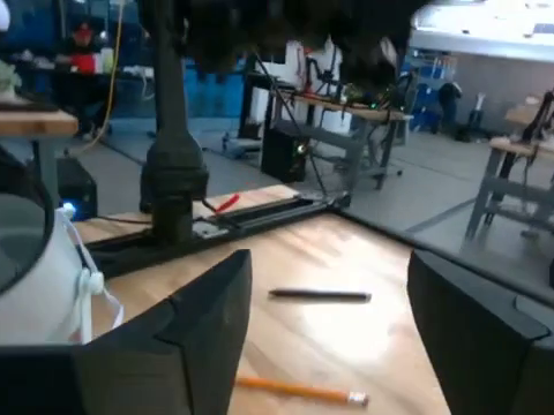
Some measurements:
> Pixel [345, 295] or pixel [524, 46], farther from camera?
pixel [524, 46]
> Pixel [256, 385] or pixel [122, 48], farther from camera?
pixel [122, 48]
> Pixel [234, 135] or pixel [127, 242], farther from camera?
pixel [234, 135]
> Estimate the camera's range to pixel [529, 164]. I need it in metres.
2.92
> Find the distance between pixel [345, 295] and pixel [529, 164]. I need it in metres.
3.14
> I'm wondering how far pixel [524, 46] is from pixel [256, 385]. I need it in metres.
5.01
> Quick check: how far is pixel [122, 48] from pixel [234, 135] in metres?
1.52
